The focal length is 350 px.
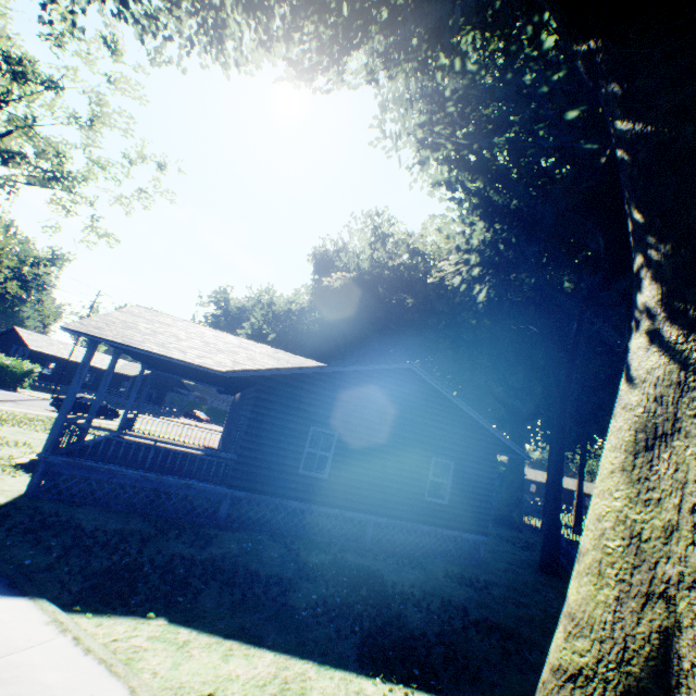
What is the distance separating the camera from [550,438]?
93.0 feet

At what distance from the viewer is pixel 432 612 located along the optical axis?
27.3 ft

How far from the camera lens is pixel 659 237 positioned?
20.5 ft

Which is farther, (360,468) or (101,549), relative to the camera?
(360,468)

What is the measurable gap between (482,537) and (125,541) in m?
12.2

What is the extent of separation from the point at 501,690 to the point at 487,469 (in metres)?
8.91

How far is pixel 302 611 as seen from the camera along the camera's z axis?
22.4 ft

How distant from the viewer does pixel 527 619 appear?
9.42 m

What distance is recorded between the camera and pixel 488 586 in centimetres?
1133

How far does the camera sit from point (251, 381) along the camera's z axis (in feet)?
38.7

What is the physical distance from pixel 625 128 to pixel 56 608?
13.2 m

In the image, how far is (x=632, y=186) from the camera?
7.10 m

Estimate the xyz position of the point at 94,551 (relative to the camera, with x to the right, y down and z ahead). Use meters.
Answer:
(-5.24, 4.21, 7.18)

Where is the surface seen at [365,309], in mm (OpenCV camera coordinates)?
(1387, -2983, 26891)

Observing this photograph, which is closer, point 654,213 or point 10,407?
point 654,213

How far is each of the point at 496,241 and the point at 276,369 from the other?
9.76 m

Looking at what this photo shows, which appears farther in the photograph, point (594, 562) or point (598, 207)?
point (598, 207)

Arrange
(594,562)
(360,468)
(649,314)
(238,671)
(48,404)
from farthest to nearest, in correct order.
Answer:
(48,404) → (360,468) → (649,314) → (594,562) → (238,671)

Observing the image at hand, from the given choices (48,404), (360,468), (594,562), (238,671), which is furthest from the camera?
(48,404)

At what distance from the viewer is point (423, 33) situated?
12.6 meters

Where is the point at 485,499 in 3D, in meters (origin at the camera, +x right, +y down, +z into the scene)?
(5.55, 6.12, 14.05)

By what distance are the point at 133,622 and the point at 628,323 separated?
18.1 metres

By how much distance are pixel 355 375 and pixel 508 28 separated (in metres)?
15.8
